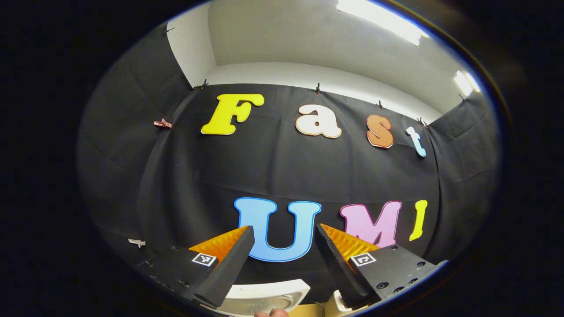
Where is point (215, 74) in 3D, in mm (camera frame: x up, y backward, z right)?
(1022, -1077, -698)

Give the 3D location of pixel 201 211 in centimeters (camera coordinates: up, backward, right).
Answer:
(-23.1, -46.5, -32.5)

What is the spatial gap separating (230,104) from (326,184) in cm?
71.1

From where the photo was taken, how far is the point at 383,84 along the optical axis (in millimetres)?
1053

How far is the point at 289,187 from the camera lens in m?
0.535

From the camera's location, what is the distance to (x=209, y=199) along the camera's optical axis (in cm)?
49.6

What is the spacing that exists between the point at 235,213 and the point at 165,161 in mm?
471

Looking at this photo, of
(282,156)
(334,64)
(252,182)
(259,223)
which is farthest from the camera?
(334,64)

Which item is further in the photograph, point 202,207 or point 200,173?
point 200,173

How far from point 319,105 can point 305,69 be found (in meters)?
0.666

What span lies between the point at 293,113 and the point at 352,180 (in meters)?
0.488

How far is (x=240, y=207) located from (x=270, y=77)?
3.600 feet

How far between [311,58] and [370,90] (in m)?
0.676

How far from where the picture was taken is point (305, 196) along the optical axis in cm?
52.0

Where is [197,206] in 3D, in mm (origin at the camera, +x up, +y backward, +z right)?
(-208, -472, -345)

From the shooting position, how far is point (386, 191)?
515 millimetres

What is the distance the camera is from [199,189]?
508mm

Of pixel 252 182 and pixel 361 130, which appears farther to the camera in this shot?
pixel 361 130

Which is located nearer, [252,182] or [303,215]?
[303,215]

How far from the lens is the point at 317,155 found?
60.2cm

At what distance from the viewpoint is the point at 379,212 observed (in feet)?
1.553

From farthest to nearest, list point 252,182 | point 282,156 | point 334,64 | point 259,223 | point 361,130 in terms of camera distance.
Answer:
point 334,64 → point 361,130 → point 282,156 → point 252,182 → point 259,223

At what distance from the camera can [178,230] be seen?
400 mm
